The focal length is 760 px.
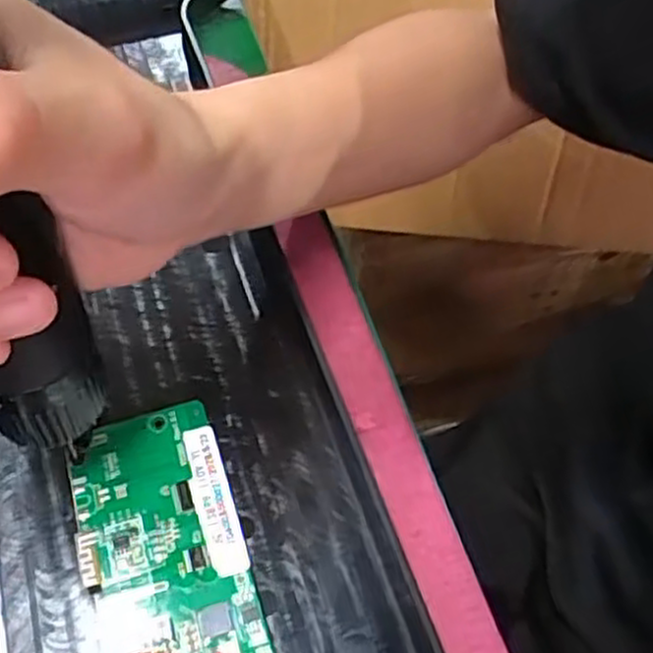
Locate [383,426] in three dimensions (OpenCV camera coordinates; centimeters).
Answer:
(2.0, 3.5, 27.7)

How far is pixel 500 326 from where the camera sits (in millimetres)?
799

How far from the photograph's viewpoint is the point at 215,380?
279mm

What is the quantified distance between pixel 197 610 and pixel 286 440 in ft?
0.206

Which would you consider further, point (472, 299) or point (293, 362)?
point (472, 299)

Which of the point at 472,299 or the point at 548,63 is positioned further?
the point at 472,299

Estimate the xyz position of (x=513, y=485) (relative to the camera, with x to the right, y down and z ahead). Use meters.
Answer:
(0.108, 0.091, 0.457)

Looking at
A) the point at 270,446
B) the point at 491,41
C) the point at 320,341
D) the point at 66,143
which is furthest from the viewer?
the point at 491,41

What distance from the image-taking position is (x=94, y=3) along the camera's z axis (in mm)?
402

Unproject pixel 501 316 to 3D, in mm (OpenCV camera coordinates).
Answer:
(176, -11, 783)

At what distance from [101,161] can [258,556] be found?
14.9cm

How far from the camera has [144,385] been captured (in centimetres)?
27.3

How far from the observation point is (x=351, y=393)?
283mm

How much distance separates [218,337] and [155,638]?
10.6cm

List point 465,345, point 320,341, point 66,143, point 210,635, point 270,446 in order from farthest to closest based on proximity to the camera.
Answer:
point 465,345 → point 320,341 → point 270,446 → point 210,635 → point 66,143

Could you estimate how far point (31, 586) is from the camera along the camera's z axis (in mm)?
237

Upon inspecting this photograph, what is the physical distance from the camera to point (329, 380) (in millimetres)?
285

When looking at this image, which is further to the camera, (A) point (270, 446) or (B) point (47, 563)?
(A) point (270, 446)

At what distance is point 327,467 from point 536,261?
498 mm

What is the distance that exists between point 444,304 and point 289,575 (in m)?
0.517

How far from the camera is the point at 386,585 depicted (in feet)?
0.802

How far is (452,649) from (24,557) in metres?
0.135

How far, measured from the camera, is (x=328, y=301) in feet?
0.994
